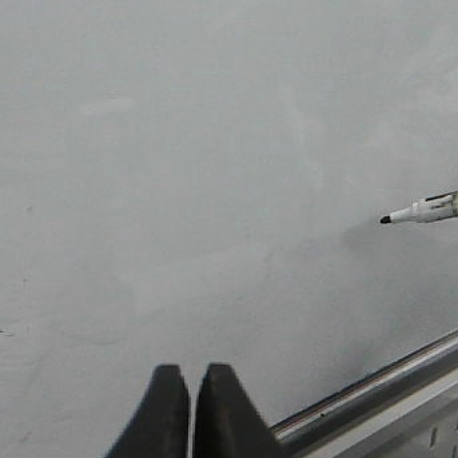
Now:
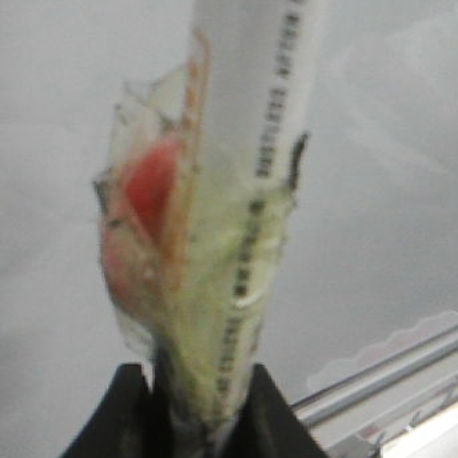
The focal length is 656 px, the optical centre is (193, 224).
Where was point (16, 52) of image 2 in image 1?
[287, 187]
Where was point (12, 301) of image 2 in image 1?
[288, 280]
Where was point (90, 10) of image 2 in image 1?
[305, 169]
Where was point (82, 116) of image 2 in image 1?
[305, 204]
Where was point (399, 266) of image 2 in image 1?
[452, 262]
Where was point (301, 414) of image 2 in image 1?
[421, 361]
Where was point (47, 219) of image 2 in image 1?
[297, 245]
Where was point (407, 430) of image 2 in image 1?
out of view
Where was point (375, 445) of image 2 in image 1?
out of view
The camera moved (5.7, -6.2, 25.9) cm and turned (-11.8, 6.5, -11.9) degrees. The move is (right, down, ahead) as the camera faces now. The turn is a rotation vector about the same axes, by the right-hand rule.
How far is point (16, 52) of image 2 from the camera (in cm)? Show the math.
Same point in image 1: (287, 187)
Lens distortion: small
Without the rotation = (287, 187) rotated by (11.8, -6.5, 11.9) degrees = (234, 63)
Parallax in x = 234 − 16 = 218 px
Pixels from centre = 234 − 193 = 41 px
Depth = (focal length × move right − pixels from centre × move ahead) ÷ parallax = (656 × 5.7 − 41 × 25.9) ÷ 218 = (3739.2 − 1061.9) ÷ 218 = 2677.3 ÷ 218 = 12.3 cm
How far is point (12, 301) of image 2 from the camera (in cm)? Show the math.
Same point in image 1: (288, 280)
Lens distortion: small
Without the rotation = (288, 280) rotated by (11.8, -6.5, 11.9) degrees = (214, 156)
Parallax in x = 214 − 12 = 202 px
Pixels from centre = 214 − 193 = 21 px
Depth = (focal length × move right − pixels from centre × move ahead) ÷ parallax = (656 × 5.7 − 21 × 25.9) ÷ 202 = (3739.2 − 543.9) ÷ 202 = 3195.3 ÷ 202 = 15.8 cm
